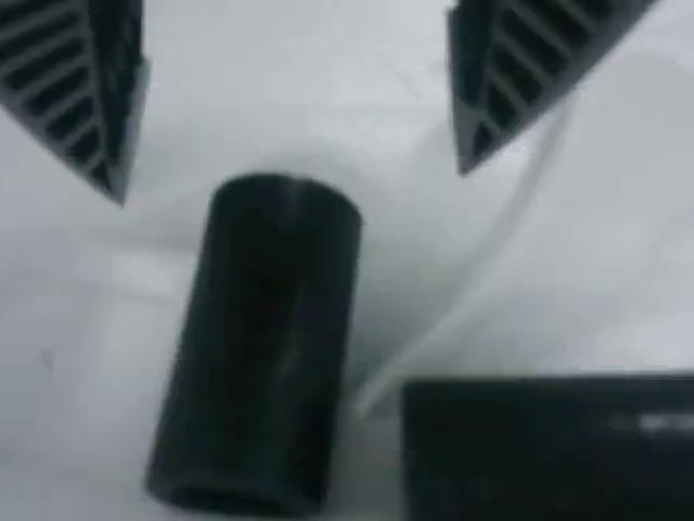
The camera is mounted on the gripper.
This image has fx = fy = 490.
camera range to the spot at (545, 96): 7.3 cm.
the spot at (487, 114) camera distance: 8.2 cm.
distance from camera to the spot at (590, 43): 6.3 cm.
straight-line distance the spot at (498, 102) to the spot at (530, 79): 0.7 cm.
the spot at (526, 101) depth (from camera): 7.6 cm.
distance camera to the spot at (585, 45): 6.3 cm.
the spot at (498, 102) depth value: 8.1 cm.
